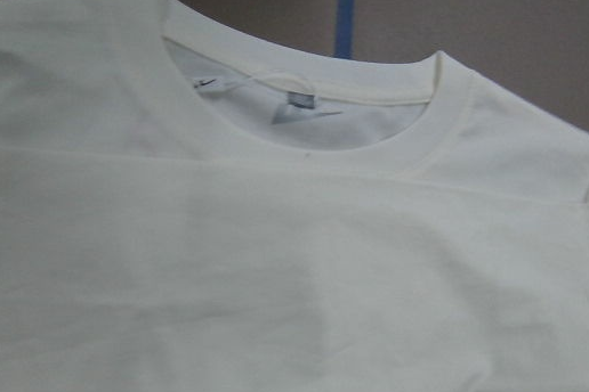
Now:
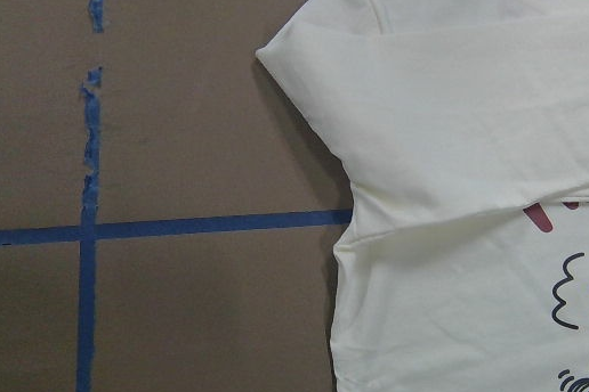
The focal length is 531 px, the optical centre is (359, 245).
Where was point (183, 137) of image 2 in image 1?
out of view
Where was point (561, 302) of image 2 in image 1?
out of view
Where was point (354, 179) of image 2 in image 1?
out of view
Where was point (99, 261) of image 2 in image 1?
out of view
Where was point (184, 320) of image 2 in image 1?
out of view
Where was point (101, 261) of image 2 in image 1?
out of view
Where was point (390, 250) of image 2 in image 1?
out of view
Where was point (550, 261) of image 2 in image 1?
out of view
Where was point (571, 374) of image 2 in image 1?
out of view
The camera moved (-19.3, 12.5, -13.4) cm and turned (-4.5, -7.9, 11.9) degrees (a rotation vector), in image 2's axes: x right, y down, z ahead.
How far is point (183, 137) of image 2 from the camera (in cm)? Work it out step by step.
Match in image 1: out of view, so can't triangulate
Depth by eye: about 35.2 cm
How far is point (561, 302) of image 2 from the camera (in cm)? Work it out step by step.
Match in image 1: out of view, so can't triangulate
Depth by eye: about 35.0 cm
